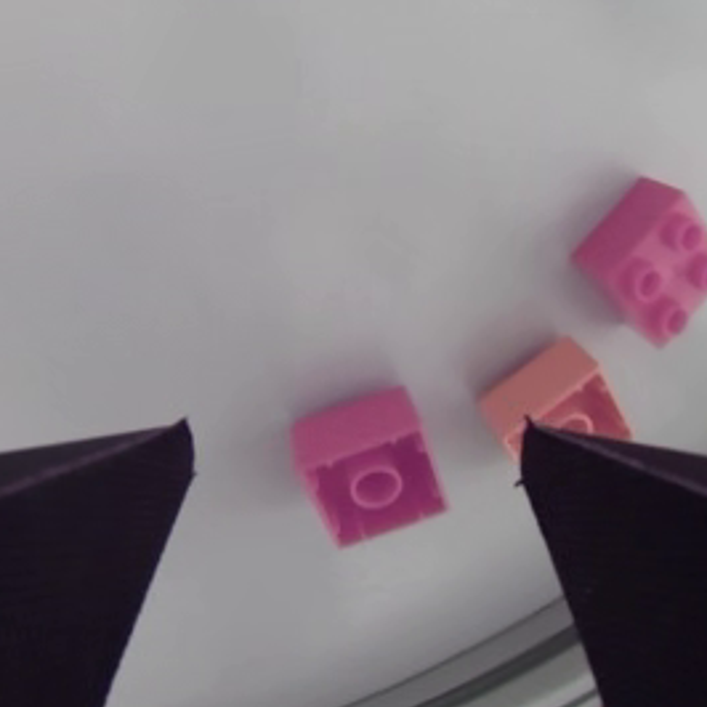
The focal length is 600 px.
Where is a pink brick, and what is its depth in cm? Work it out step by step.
Pixel: (360, 445)
Opposite edges: (307, 487), (425, 446)
Size in pixels = √((425 - 307)² + (487 - 446)²) = 125 px
Actual size ≈ 3.1 cm
Distance from the camera = focal length · actual size / size in pixels = 600 · 3.1 / 125 = 14.9 cm
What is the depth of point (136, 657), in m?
0.185
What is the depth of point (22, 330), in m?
0.136
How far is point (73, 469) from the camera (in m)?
0.067
